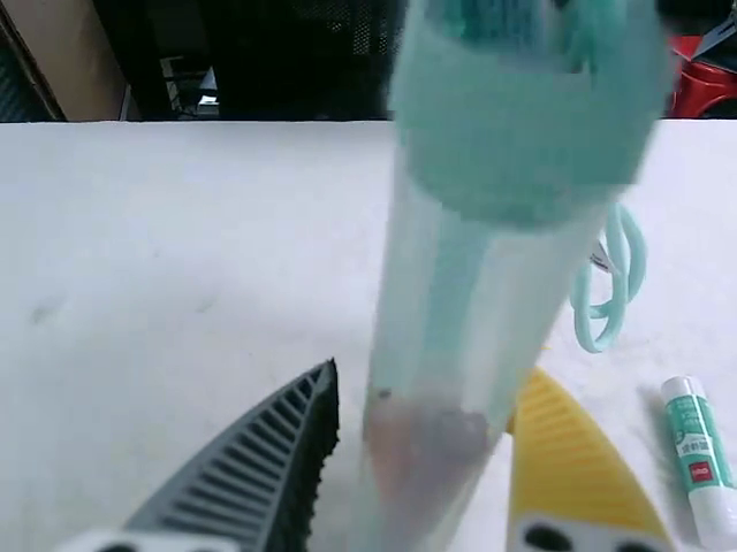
Tell me the distance from the viewpoint to point (x=195, y=315). I need it in millimeters. Digits only.
Answer:
297
Find the depth of point (x=2, y=98). I need it in millimeters. Digits only.
Answer:
805
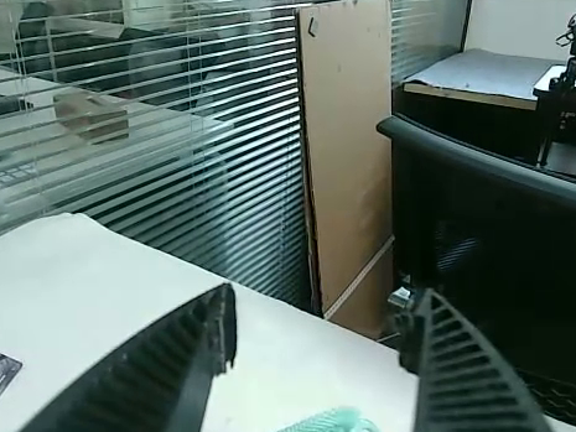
Tell me the distance from the viewpoint to the blinds located at (x=108, y=98). I need it in millimeters. Digits only.
Answer:
783
Find the depth of point (x=429, y=198). I need it in millimeters. Digits only.
Answer:
575
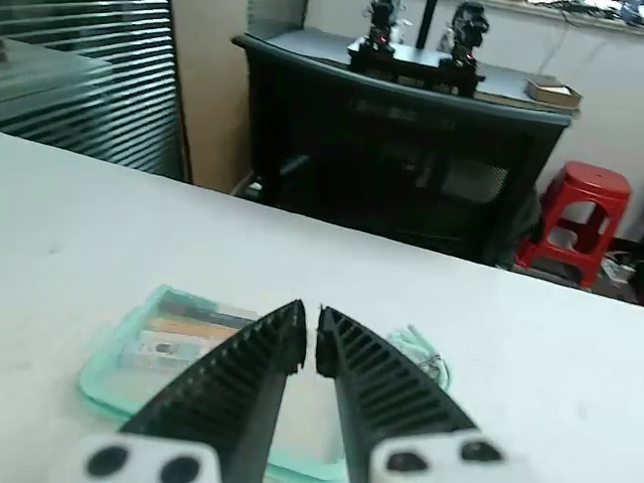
Tell me the distance from the viewpoint to the black cabinet located at (x=403, y=151). I need it in millimeters. Digits only.
Answer:
615
Find the depth of the red stool located at (x=579, y=215). I need it in millimeters. Digits only.
Answer:
1797
